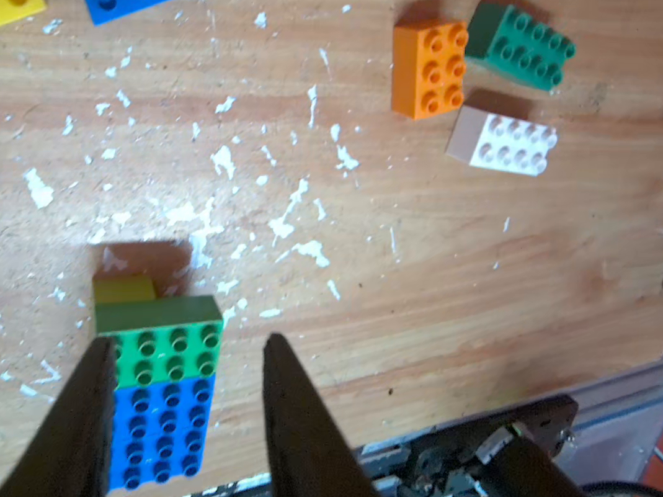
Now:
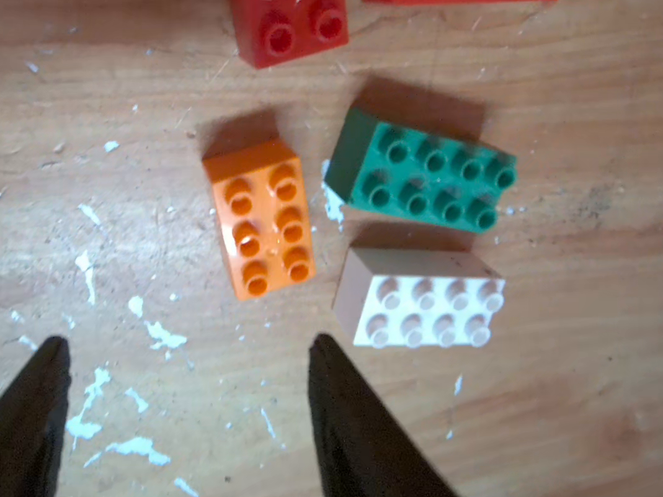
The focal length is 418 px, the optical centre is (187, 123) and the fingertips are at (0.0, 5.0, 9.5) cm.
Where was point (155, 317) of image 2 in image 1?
[343, 143]
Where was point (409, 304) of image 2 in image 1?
[506, 136]
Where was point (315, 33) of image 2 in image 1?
out of view
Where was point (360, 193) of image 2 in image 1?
[493, 50]
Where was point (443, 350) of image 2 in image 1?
[503, 193]
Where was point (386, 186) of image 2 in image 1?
[509, 47]
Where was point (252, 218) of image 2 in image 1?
[437, 58]
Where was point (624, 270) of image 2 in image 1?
[609, 147]
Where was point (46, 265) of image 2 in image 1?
[290, 92]
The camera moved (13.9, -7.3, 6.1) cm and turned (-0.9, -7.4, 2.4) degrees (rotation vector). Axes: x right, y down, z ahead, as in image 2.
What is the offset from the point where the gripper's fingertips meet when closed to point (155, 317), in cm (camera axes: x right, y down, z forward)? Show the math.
In image 1: (343, 143)
Lens distortion: small
Without the rotation = (343, 143) rotated by (0.9, 7.4, -2.4) degrees = (409, 129)
Parallax in x = 409 − 155 = 254 px
Pixels from centre = 409 − 187 = 222 px
Depth = (focal length × move right − pixels from centre × move ahead) ÷ parallax = (418 × 13.9 − 222 × 6.1) ÷ 254 = (5810.2 − 1354.2) ÷ 254 = 4456 ÷ 254 = 17.5 cm
Right of the camera ≈ -1.3 cm
Down from the camera ≈ 7.7 cm
From the fingertips = (right, down, depth) − fingertips = (-1.3, 7.7, 17.5) − (0.0, 5.0, 9.5) = (-1.3, 2.7, 8.0) cm
If I closed now, would that point be between the fingertips? no
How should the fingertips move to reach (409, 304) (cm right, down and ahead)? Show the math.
In image 1: (506, 136)
Lens distortion: small
Without the rotation = (506, 136) rotated by (0.9, 7.4, -2.4) degrees = (601, 114)
Parallax in x = 601 − 409 = 192 px
Pixels from centre = 601 − 187 = 414 px
Depth = (focal length × move right − pixels from centre × move ahead) ÷ parallax = (418 × 13.9 − 414 × 6.1) ÷ 192 = (5810.2 − 2525.4) ÷ 192 = 3284.8 ÷ 192 = 17.1 cm
Right of the camera ≈ 9.1 cm
Down from the camera ≈ 7.0 cm
From the fingertips = (right, down, depth) − fingertips = (9.1, 7.0, 17.1) − (0.0, 5.0, 9.5) = (9.1, 2.0, 7.6) cm
If I closed now, would that point be between the fingertips? no
